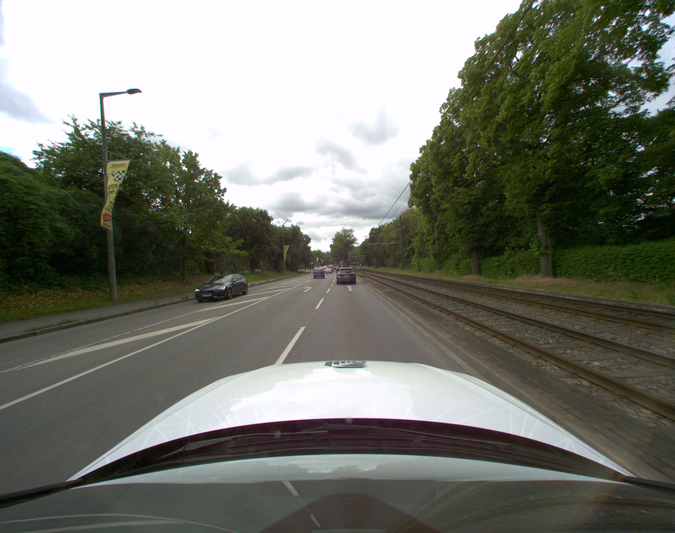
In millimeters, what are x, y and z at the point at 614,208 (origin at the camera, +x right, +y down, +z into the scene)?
(12151, -2476, 11263)

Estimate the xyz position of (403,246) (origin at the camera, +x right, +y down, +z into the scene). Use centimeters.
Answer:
(1291, -387, 5307)

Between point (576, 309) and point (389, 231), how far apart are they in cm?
5296

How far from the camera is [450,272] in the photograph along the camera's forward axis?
2748 centimetres

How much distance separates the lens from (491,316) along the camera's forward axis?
314 inches

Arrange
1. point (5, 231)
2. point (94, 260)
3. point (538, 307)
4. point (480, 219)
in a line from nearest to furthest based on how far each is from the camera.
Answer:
point (538, 307) → point (5, 231) → point (94, 260) → point (480, 219)

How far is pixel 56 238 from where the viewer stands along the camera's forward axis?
11.3 m

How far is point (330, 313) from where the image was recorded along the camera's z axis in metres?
8.42

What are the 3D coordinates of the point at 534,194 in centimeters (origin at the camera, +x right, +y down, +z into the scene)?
(1040, -375, 1364)

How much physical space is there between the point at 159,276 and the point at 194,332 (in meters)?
18.0

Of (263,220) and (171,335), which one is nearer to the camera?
(171,335)

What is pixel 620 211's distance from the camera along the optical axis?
1139cm

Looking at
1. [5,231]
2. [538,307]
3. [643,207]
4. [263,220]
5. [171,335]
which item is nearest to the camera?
[171,335]

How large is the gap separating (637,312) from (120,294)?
22.9 meters

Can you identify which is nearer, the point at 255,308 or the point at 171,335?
the point at 171,335

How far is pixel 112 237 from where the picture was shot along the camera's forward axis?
13.3m

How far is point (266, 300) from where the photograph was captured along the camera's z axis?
12.5 m

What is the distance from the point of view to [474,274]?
21.9 m

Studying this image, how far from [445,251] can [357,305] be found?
2259 centimetres

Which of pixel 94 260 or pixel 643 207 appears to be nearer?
pixel 643 207

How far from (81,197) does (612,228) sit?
26550 millimetres

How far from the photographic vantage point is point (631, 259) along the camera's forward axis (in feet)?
35.2

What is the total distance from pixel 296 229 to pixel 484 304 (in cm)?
5350
